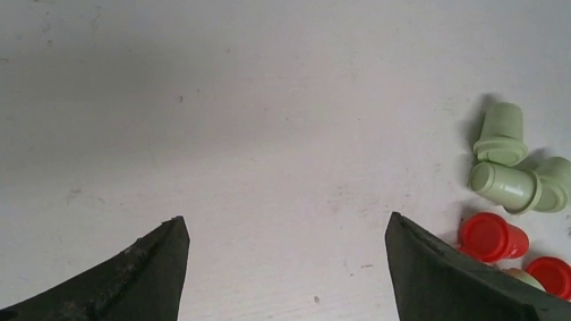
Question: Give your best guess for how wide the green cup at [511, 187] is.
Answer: ~0.027 m

